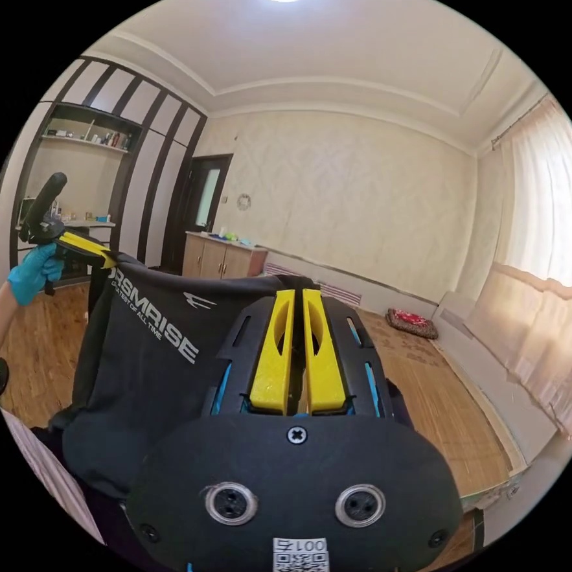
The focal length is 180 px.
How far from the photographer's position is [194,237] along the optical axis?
254.3cm

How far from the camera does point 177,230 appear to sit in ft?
10.920

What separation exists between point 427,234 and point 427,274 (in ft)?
1.757

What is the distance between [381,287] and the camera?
222.0cm

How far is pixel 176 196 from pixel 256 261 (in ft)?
8.621

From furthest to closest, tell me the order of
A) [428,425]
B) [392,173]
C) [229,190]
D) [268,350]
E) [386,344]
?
[229,190] → [392,173] → [386,344] → [428,425] → [268,350]

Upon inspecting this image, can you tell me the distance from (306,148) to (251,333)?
3082 millimetres

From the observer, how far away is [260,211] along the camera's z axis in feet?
8.881

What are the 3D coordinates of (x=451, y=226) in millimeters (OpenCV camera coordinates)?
(2201, -823, 1748)

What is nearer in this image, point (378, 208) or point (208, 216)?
point (378, 208)

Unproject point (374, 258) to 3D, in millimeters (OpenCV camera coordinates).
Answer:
(1165, -365, 2214)

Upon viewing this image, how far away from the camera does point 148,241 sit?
280.1 cm

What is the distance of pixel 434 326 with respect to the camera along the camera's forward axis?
69.79 inches

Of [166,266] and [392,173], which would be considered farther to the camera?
[166,266]

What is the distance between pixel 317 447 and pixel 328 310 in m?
0.068

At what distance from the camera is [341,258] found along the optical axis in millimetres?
2372

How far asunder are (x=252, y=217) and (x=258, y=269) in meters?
0.882

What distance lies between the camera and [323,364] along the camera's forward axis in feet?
0.232

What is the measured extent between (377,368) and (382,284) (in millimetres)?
2485

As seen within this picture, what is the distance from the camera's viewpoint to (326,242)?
2.414 metres

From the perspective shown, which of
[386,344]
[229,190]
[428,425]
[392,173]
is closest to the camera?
[428,425]

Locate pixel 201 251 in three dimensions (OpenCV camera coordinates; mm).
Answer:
(-1264, -522, 2531)
